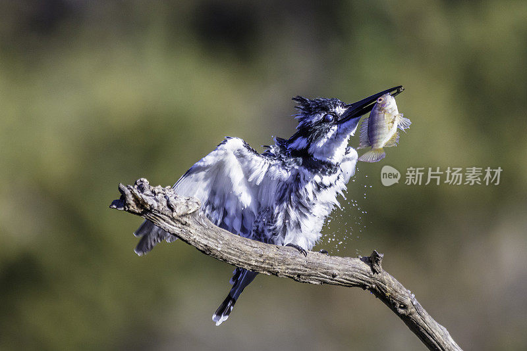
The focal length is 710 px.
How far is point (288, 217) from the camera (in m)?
0.567
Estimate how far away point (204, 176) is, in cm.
55.0
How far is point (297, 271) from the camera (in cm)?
51.4
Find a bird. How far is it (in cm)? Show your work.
Location: (274, 184)
Opposite edges: (139, 255), (402, 87)
Size in the image = √((402 - 139)² + (255 - 87)²) = 312 px
Physical size ≈ 25.0 cm
Depth = focal length · physical size / size in the image = 710 · 25.0 / 312 = 56.9 cm
